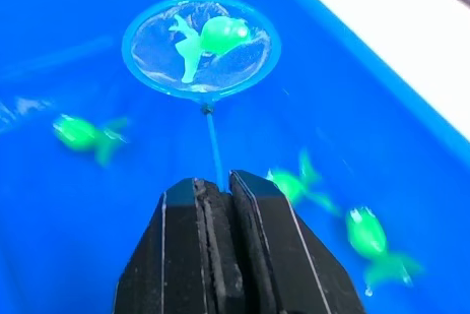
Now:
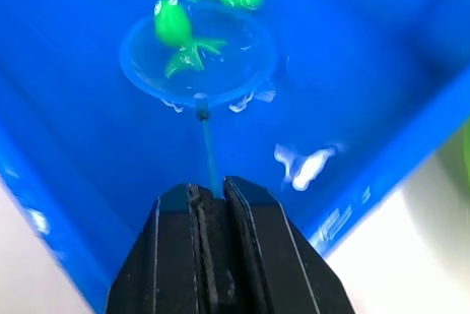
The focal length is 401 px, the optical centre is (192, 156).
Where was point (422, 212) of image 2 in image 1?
out of view
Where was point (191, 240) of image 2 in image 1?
on the gripper
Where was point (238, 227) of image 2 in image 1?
on the gripper
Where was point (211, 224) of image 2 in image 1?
on the gripper
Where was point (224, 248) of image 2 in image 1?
on the gripper
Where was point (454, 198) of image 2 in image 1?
out of view
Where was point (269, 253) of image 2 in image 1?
on the gripper
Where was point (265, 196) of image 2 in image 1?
on the gripper
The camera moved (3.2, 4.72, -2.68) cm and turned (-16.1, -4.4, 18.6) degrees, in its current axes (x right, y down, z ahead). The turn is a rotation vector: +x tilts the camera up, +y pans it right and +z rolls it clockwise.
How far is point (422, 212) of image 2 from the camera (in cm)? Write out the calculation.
In image 1: out of view, so can't triangulate
Depth by eye ≈ 19.9 cm
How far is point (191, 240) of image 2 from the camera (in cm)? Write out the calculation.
In image 1: it moves with the camera, so can't triangulate
Depth by eye ≈ 6.5 cm
